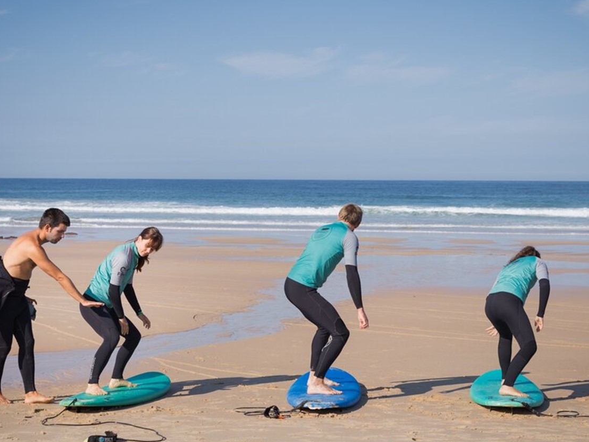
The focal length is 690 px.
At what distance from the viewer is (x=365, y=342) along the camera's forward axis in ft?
28.6

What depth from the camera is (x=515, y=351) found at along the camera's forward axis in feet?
27.2

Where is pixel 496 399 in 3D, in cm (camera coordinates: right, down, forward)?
(169, 150, 584)

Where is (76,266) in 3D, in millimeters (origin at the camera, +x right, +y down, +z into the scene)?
(-4980, 1032, 15748)

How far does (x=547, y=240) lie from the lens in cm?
2368

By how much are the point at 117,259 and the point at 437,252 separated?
47.1ft

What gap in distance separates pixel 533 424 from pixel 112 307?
3575mm

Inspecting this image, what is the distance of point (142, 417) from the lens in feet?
18.5

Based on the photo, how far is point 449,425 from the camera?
18.0 feet

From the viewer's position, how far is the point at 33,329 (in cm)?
930

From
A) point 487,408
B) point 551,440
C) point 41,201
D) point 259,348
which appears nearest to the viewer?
point 551,440

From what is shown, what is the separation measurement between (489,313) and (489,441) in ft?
4.29

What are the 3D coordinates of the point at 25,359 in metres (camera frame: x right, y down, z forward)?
(-2.31, 1.19, 5.93)

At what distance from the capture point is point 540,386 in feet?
22.4

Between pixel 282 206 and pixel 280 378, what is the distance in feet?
138

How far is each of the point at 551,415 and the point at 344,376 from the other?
5.98ft

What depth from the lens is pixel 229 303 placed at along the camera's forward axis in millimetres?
11365

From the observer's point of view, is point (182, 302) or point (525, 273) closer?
point (525, 273)

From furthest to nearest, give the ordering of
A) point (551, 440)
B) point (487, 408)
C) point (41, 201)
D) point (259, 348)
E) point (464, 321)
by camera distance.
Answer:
point (41, 201) → point (464, 321) → point (259, 348) → point (487, 408) → point (551, 440)

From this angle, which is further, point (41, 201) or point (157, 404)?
point (41, 201)

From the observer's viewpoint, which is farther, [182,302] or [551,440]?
[182,302]

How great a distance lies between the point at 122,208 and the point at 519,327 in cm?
4021

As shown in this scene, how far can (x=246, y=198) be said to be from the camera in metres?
61.3
